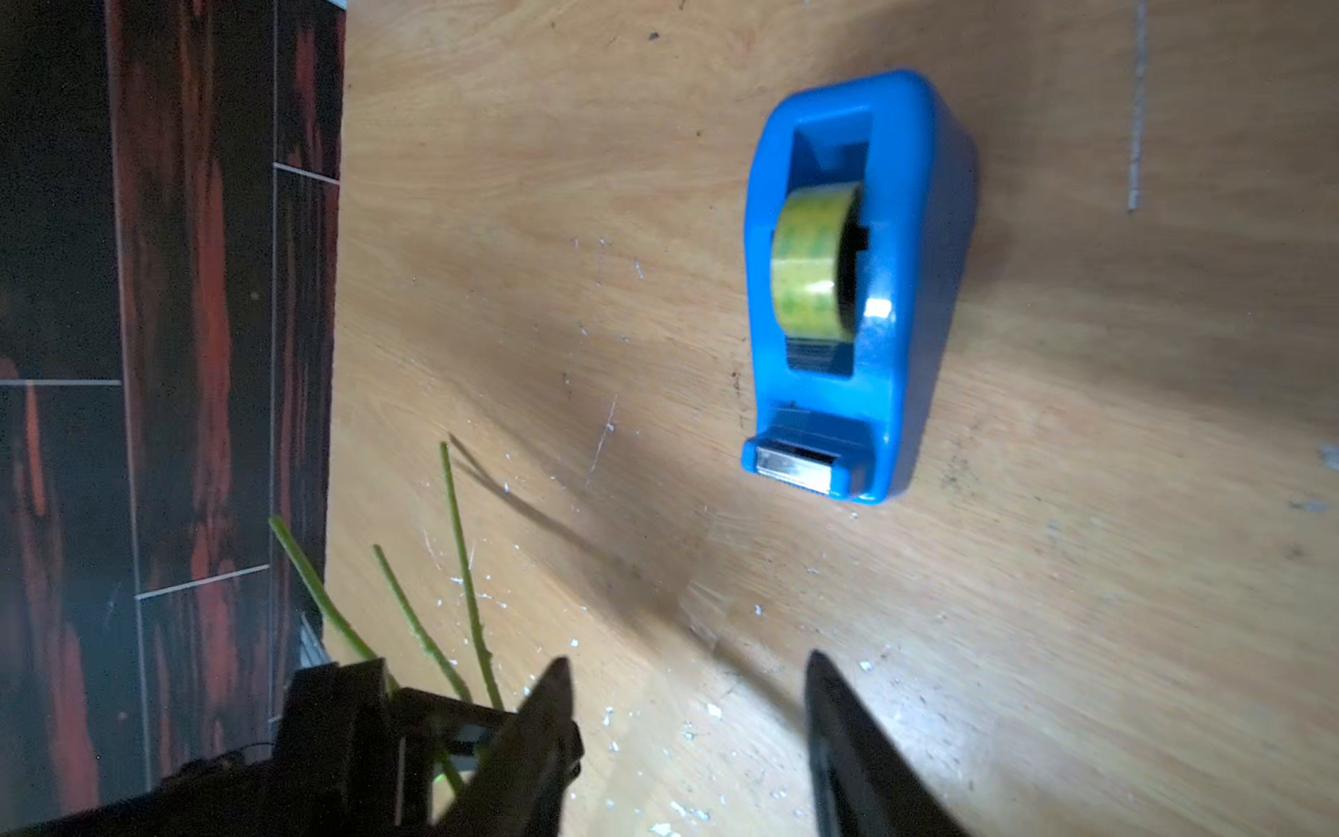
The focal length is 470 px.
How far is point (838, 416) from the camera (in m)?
0.148
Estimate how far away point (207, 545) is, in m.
0.564
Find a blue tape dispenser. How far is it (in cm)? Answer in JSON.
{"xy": [844, 312], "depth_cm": 12.9}
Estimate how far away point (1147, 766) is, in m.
0.130
